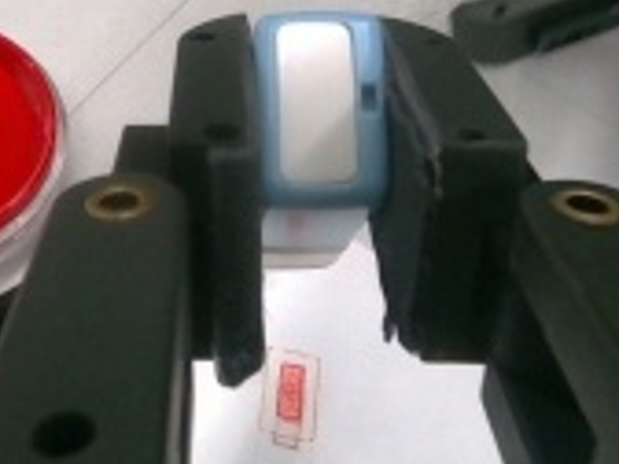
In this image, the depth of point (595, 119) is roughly 11.0 in.
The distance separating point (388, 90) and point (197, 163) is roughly 1.2 in.
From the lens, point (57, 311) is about 2.5 in away.
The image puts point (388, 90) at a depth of 4.1 in.
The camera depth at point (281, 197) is 4.0 in.
